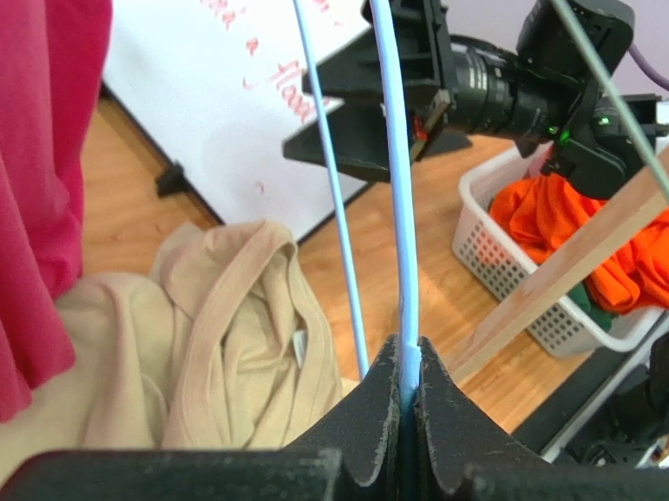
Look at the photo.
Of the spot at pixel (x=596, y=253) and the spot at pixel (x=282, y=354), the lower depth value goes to the spot at pixel (x=596, y=253).
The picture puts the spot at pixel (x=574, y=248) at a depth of 31.4 centimetres.
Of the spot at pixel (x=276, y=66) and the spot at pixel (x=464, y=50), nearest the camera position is the spot at pixel (x=464, y=50).
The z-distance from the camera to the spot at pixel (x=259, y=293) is 45.5 centimetres.
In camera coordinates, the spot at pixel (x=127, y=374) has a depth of 40.6 centimetres.
